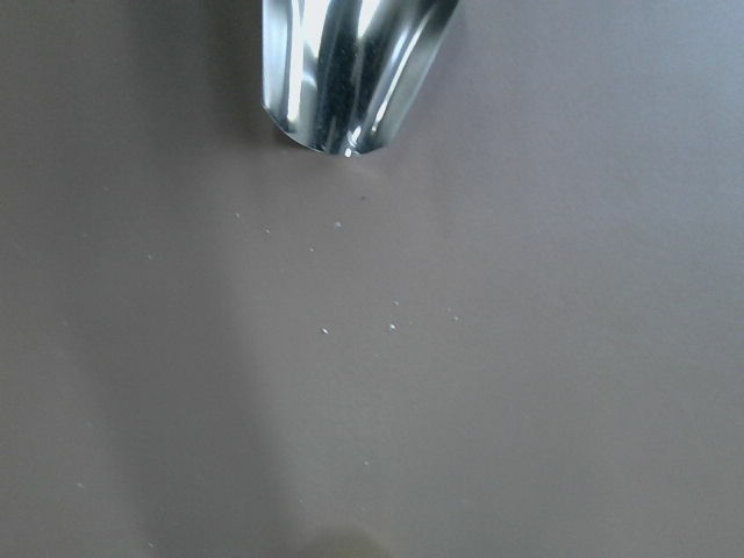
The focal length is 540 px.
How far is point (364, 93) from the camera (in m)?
0.29
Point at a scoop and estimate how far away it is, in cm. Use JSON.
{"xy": [347, 63], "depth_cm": 27.7}
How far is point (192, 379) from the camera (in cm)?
31.3
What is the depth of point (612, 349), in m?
0.33
